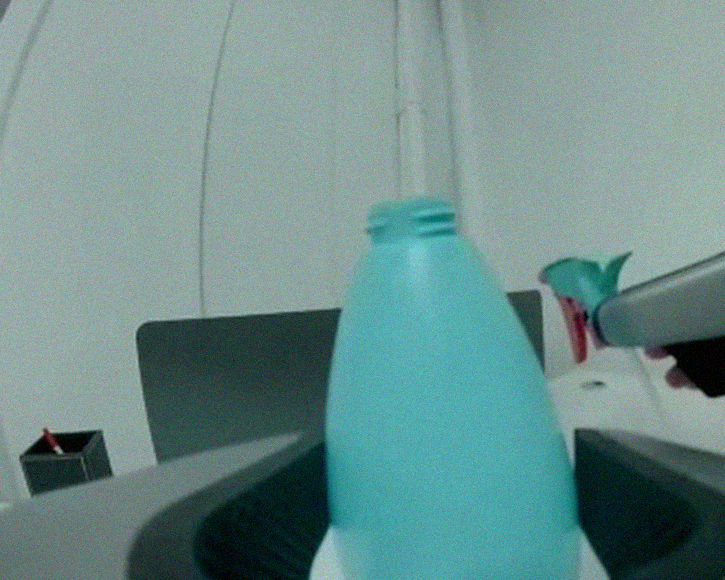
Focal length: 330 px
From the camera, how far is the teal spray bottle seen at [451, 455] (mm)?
80 mm.
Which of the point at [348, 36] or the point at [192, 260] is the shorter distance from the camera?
The point at [192, 260].
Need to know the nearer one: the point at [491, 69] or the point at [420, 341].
The point at [420, 341].
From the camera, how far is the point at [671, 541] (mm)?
48 mm.
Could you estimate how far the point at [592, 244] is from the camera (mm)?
758 mm.
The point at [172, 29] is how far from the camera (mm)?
638 mm.
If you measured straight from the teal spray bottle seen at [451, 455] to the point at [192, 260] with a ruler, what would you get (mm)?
718 mm.
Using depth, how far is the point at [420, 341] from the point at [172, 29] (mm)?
963 mm.
